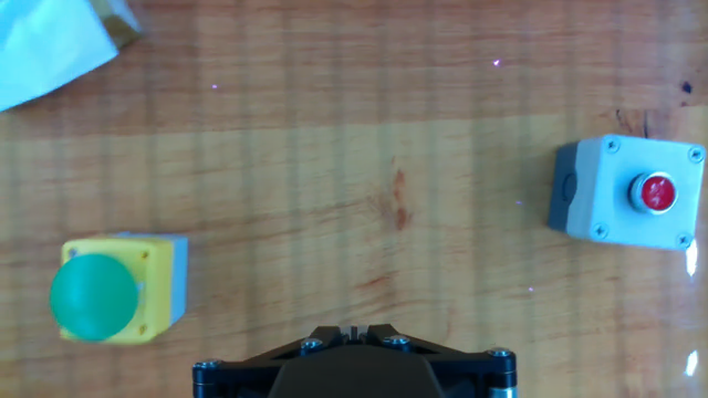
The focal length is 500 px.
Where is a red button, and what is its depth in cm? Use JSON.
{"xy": [657, 188], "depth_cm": 34.0}
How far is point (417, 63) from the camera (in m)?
0.43
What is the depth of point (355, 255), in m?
0.44
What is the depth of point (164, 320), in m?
0.39
